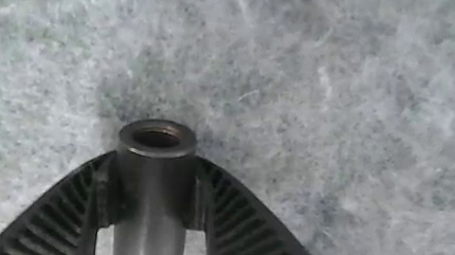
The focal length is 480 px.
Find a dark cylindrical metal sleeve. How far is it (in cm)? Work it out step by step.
Pixel: (156, 150)
Opposite edges: (122, 197), (189, 199)
Span in the image = √((189 - 122)² + (199 - 197)²) = 67 px
Real span ≈ 1.5 cm
Depth = focal length × real span / span in the image = 480 × 1.5 / 67 = 10.7 cm
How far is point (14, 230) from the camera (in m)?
0.093
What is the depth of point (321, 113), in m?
0.117
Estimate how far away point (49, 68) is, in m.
0.114
